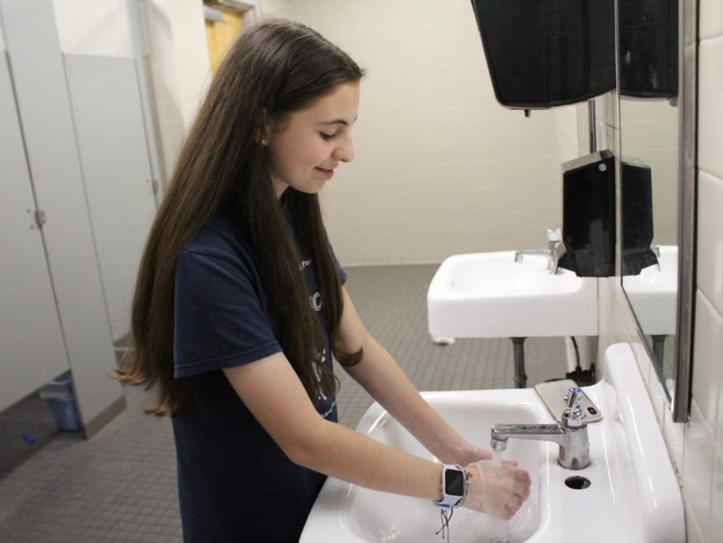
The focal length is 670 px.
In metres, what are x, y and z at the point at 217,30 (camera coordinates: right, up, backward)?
(-0.98, 1.64, -4.53)

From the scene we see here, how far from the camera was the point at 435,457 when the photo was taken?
122cm

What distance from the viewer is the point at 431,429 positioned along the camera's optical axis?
3.88 ft

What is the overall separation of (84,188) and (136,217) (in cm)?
55

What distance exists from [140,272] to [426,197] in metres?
4.53

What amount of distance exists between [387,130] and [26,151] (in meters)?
3.11

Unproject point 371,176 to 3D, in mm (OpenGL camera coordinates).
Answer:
(81, 781, -5486)

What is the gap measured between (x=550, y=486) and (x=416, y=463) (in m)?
0.20

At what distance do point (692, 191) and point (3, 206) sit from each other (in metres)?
2.65

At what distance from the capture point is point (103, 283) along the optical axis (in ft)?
10.8

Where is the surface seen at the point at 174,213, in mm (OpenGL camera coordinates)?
(-266, 82, -944)

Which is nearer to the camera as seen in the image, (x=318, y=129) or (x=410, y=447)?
(x=318, y=129)

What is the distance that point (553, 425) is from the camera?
99cm

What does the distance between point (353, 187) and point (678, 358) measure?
194 inches

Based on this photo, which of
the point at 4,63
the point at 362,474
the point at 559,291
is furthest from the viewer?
the point at 4,63

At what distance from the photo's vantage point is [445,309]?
175 centimetres

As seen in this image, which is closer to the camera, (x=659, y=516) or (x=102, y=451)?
(x=659, y=516)

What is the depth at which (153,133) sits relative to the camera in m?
3.84

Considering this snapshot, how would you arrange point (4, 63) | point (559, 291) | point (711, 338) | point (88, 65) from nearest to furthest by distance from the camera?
1. point (711, 338)
2. point (559, 291)
3. point (4, 63)
4. point (88, 65)

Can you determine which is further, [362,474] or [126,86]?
[126,86]

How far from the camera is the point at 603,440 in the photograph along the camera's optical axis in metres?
1.05

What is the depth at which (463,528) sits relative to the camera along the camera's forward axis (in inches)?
44.1

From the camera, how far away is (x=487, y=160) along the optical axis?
5.21m
